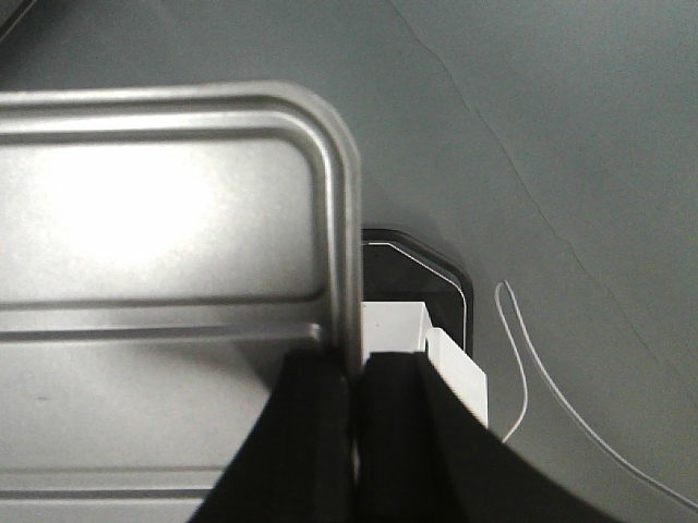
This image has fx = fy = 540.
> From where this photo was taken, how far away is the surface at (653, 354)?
114.2 centimetres
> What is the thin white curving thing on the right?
A cable or cord
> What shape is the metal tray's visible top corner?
Rounded
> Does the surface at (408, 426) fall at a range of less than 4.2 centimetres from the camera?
no
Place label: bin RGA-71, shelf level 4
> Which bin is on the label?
The label gives bin RGA-71.
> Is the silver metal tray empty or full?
The part in view is empty
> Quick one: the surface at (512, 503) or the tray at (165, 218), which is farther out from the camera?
the tray at (165, 218)
